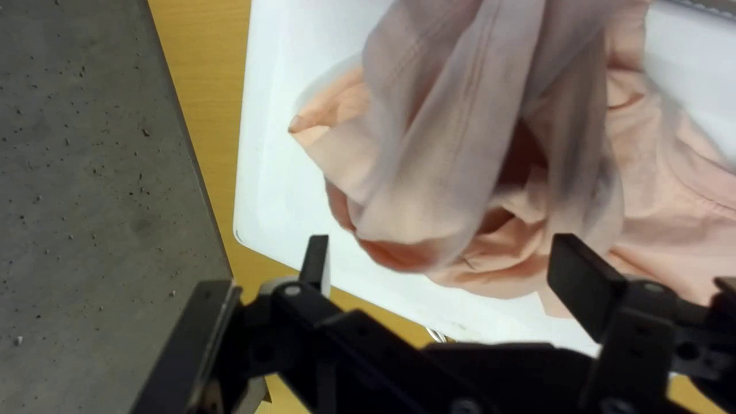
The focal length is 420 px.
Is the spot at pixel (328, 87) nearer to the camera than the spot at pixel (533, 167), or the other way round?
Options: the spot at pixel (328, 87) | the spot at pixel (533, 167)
the spot at pixel (533, 167)

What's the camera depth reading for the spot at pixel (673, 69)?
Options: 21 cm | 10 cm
21 cm

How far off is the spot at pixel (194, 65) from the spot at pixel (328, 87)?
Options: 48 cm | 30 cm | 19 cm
30 cm

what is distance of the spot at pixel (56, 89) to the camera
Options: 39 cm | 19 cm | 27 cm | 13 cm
39 cm

